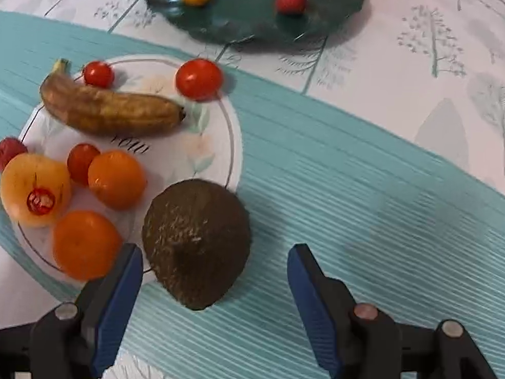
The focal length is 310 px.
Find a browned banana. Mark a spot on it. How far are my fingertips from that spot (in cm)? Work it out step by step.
Where the fingertips would meet: at (217, 254), depth ≈ 12.9 cm
Browned banana: at (92, 110), depth ≈ 21.7 cm
Ahead = object depth - fingertip depth = 21.7 - 12.9 = 8.8 cm
Right of the fingertips ≈ -9.2 cm
Down from the fingertips ≈ -7.9 cm
Straight-line distance = √(ahead² + right² + down²) = √(8.8² + (-9.2)² + (-7.9)²) = 15.0 cm
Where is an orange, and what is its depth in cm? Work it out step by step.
Pixel: (117, 182)
Edges: (97, 198), (136, 159)
Size in pixels = √((136 - 97)² + (198 - 159)²) = 55 px
Real size ≈ 3.6 cm
Distance from the camera = focal length × real size / size in pixels = 310 × 3.6 / 55 = 20.3 cm
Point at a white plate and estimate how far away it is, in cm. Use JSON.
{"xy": [206, 147], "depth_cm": 23.0}
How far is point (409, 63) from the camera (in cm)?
24.8
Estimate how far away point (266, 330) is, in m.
0.176
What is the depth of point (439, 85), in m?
0.235
